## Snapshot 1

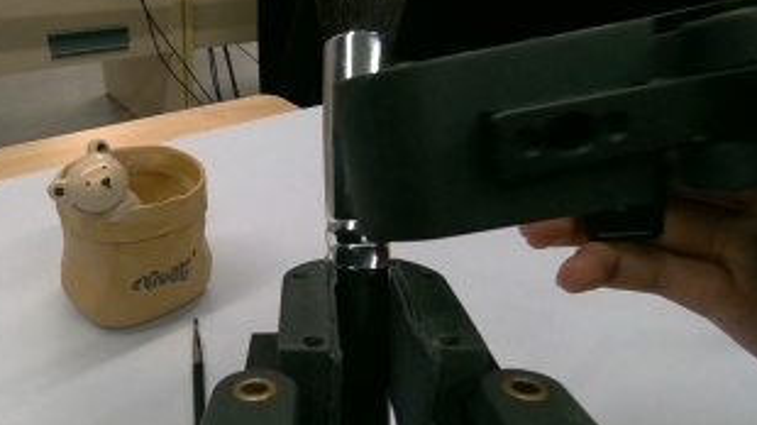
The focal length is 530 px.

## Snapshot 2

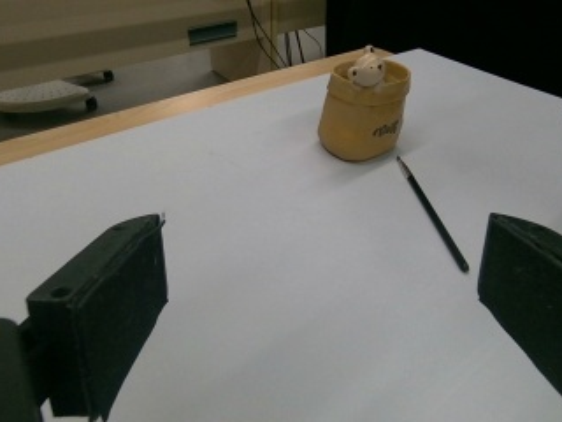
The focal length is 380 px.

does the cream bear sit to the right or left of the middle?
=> right
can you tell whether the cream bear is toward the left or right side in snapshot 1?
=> left
